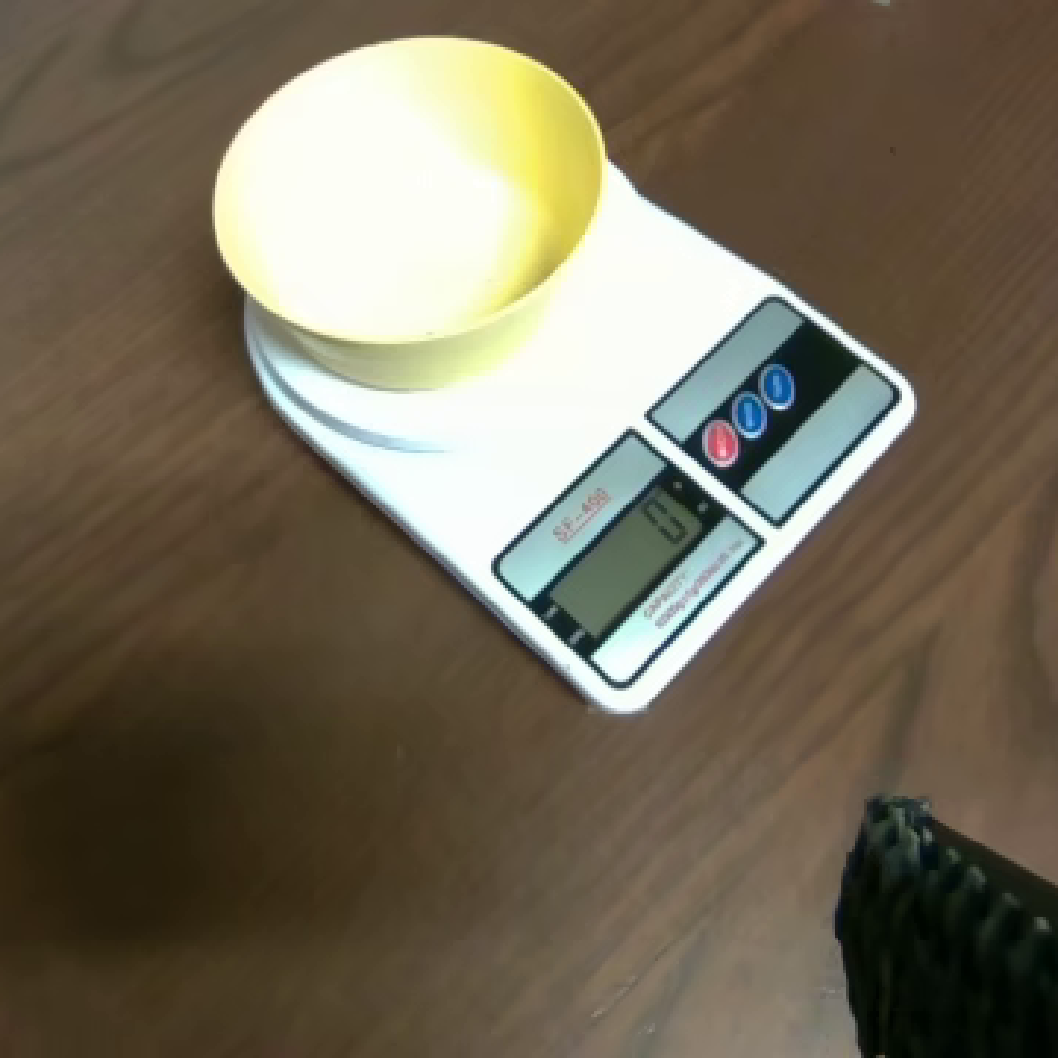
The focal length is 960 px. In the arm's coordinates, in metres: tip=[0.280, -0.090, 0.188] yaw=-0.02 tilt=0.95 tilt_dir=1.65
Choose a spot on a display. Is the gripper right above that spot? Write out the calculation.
Display: pixel (653, 533)
Where the gripper would land: (492, 972)
Gap right in the image ≈ 0.055 m
Gap up in the image ≈ 0.123 m
Image right, in the arm's axes = (cos(yaw), sin(yaw)) = (cos(-0.02), sin(-0.02)) = (1.000, -0.020)
Image up, in the arm's axes = (-sin(yaw), cos(yaw)) = (0.020, 1.000)
Move = gap right · image right + gap up · image up = 0.055 · (1.000, -0.020) + 0.123 · (0.020, 1.000) = (0.057, 0.122) m
New position = tip + move = (0.280, -0.090) + (0.057, 0.122) = (0.337, 0.032) m
Distance to move = √(0.057² + 0.122²) = 0.135 m
Lined up (within 0.02 m)? 0.135 ≥ 0.02, so no
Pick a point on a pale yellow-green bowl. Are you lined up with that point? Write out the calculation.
Pale yellow-green bowl: pixel (412, 171)
Where the gripper would land: (492, 972)
Gap right in the image ≈ -0.016 m
Gap up in the image ≈ 0.252 m
Image right, in the arm's axes = (cos(yaw), sin(yaw)) = (cos(-0.02), sin(-0.02)) = (1.000, -0.020)
Image up, in the arm's axes = (-sin(yaw), cos(yaw)) = (0.020, 1.000)
Move = gap right · image right + gap up · image up = -0.016 · (1.000, -0.020) + 0.252 · (0.020, 1.000) = (-0.011, 0.252) m
New position = tip + move = (0.280, -0.090) + (-0.011, 0.252) = (0.269, 0.162) m
Distance to move = √((-0.011)² + 0.252²) = 0.252 m
Lined up (within 0.02 m)? 0.252 ≥ 0.02, so no
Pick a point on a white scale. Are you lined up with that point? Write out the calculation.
White scale: pixel (609, 480)
Where the gripper would land: (492, 972)
Gap right in the image ≈ 0.043 m
Gap up in the image ≈ 0.141 m
Image right, in the arm's axes = (cos(yaw), sin(yaw)) = (cos(-0.02), sin(-0.02)) = (1.000, -0.020)
Image up, in the arm's axes = (-sin(yaw), cos(yaw)) = (0.020, 1.000)
Move = gap right · image right + gap up · image up = 0.043 · (1.000, -0.020) + 0.141 · (0.020, 1.000) = (0.046, 0.140) m
New position = tip + move = (0.280, -0.090) + (0.046, 0.140) = (0.326, 0.050) m
Distance to move = √(0.046² + 0.140²) = 0.147 m
Lined up (within 0.02 m)? 0.147 ≥ 0.02, so no
